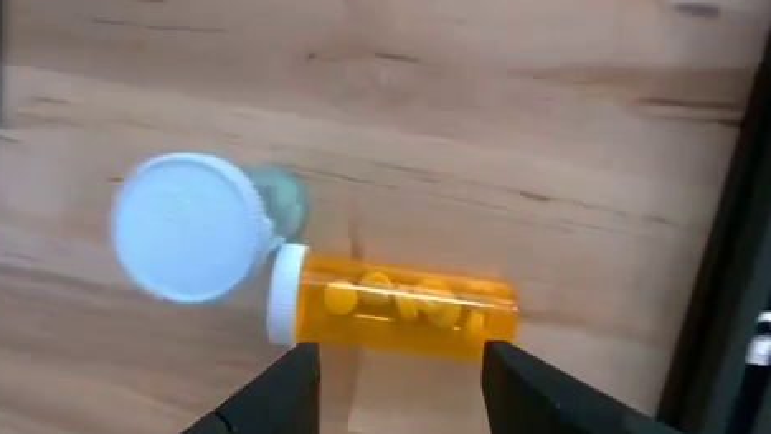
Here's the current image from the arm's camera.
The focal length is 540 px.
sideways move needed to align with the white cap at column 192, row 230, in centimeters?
left 3.9 cm

